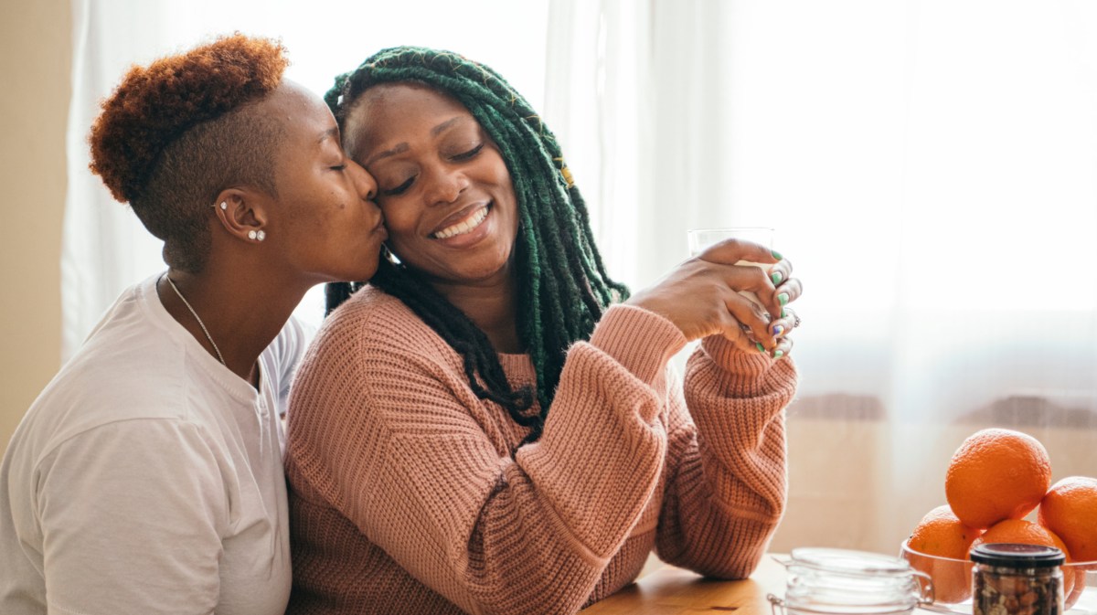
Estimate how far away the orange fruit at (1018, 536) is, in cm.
96.5
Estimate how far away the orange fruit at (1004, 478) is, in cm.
100.0
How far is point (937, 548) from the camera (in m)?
1.00
